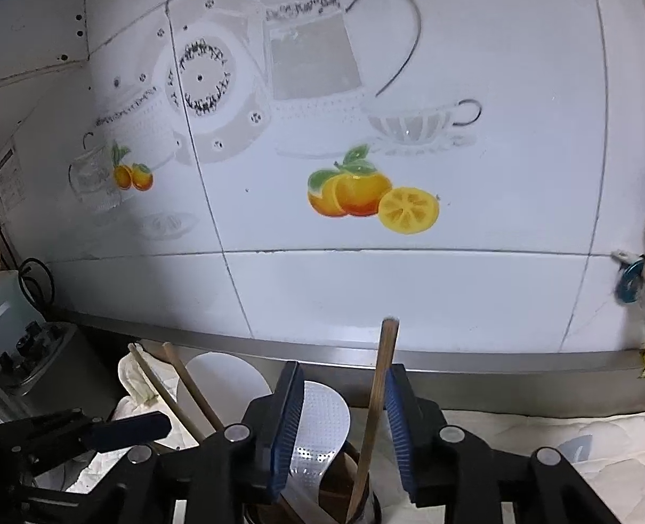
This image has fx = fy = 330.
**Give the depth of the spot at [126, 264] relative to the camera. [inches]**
about 14.6 inches

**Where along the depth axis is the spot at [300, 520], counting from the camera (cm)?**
about 20.6 centimeters

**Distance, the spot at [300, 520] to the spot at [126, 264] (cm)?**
about 35.6 centimeters

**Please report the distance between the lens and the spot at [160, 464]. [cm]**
about 6.2 centimeters

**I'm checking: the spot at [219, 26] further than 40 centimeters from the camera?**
no

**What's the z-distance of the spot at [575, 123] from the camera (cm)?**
about 16.2 centimeters

